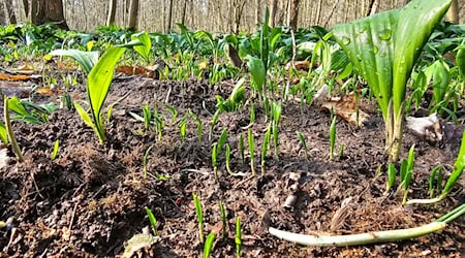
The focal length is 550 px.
lens-to-plant stem at <358, 237> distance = 39.8 centimetres
depth to the broad green leaf at <371, 51> = 45.6 centimetres
camera-to-young green shoot at <10, 130> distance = 46.8 centimetres
the broad green leaf at <371, 51> → the young green shoot at <10, 130> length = 31.2 centimetres
estimated 3D distance, pixel <245, 176> to the plant stem at <358, 237> = 12.3 centimetres
range pixel <225, 173> to pixel <112, 141> = 12.0 centimetres
pixel <225, 173> depth value = 49.2 centimetres
estimated depth of pixel <112, 141> = 53.0 centimetres
